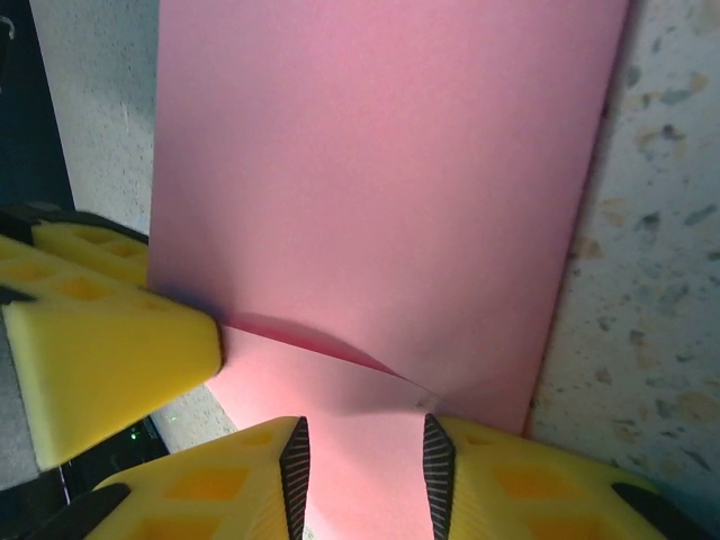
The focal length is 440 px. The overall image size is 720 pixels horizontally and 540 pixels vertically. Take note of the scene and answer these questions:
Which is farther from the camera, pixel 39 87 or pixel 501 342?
pixel 39 87

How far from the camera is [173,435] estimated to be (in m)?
0.36

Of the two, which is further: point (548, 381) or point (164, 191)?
point (164, 191)

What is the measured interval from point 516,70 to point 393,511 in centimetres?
9.6

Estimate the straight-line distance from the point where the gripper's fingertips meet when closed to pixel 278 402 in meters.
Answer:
0.03

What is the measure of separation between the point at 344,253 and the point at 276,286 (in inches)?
0.81

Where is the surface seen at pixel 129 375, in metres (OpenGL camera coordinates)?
(-0.050, -0.022, -0.094)

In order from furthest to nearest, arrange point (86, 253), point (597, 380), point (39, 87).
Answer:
point (39, 87) → point (86, 253) → point (597, 380)

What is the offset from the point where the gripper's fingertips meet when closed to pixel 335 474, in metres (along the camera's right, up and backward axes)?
(-0.008, -0.016, -0.017)

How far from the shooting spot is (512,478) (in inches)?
2.63

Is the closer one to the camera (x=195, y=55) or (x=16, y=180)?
(x=195, y=55)

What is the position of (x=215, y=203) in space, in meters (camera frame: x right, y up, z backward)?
(-0.034, 0.017, -0.103)

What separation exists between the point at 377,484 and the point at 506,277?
63 mm

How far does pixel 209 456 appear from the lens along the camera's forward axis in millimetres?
71

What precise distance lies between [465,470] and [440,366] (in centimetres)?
2.2

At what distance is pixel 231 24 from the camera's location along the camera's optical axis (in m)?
0.09

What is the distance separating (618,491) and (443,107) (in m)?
0.06

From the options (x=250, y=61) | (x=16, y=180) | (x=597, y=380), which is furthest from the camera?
(x=16, y=180)

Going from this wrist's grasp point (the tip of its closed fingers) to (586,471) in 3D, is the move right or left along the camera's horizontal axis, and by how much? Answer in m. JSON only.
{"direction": "right", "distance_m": 0.032}

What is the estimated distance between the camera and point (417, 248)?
0.08m

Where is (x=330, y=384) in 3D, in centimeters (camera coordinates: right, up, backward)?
(-0.7, -2.5, -10.2)

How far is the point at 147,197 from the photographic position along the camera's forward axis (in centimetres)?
25.3

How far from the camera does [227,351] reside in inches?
4.53

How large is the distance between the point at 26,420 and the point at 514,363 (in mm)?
93

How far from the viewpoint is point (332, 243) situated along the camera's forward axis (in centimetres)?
9.2

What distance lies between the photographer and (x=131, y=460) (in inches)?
16.36

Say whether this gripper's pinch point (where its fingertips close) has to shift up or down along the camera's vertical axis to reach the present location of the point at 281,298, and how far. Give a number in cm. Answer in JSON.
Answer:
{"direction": "up", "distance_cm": 2.9}
